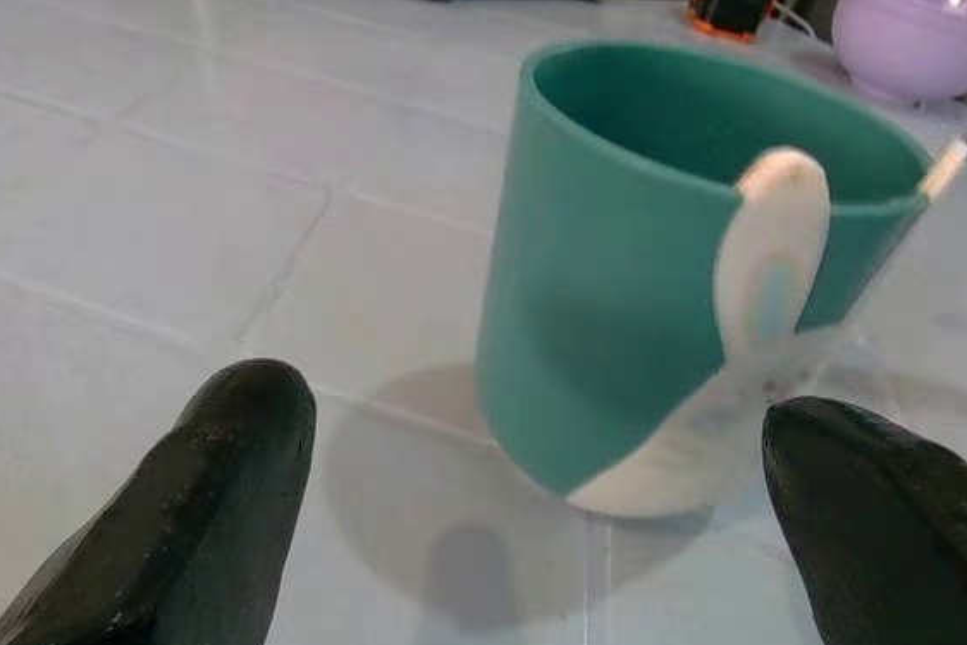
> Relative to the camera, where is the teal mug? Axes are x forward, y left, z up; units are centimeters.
(14.0, -2.7, -0.5)
